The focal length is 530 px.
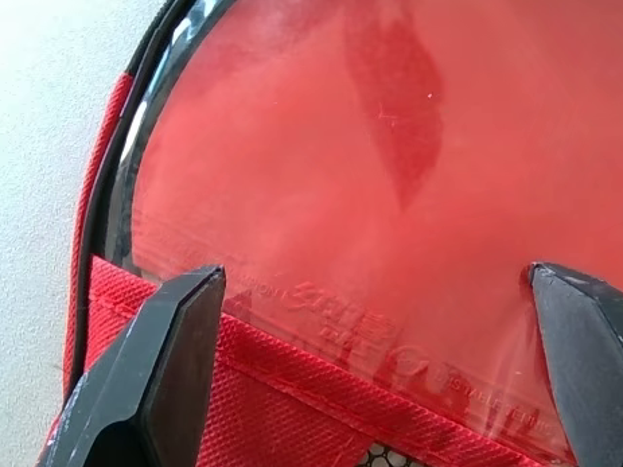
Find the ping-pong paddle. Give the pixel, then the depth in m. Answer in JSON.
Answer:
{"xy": [450, 159], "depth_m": 0.141}

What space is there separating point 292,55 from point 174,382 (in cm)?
10.5

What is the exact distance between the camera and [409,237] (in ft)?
0.445

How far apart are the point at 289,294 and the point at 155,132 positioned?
62mm

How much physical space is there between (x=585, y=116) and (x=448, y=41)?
45 millimetres

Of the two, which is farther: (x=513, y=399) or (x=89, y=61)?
(x=89, y=61)

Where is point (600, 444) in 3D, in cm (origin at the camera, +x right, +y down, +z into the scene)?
(5.0, 3.6, 8.7)

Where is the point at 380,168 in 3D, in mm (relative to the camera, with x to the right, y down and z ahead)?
(19, -17, 144)

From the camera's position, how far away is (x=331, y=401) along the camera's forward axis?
119mm

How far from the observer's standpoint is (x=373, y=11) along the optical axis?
0.520ft

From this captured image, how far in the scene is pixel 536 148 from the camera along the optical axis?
137mm

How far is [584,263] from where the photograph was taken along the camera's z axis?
12.5cm

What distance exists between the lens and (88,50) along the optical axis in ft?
0.578

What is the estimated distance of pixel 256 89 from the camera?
0.514 feet

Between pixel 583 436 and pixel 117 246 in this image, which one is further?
pixel 117 246

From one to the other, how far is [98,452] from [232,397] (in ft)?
0.177

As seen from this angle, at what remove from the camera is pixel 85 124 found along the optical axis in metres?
0.167

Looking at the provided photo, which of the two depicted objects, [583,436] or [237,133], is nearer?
[583,436]
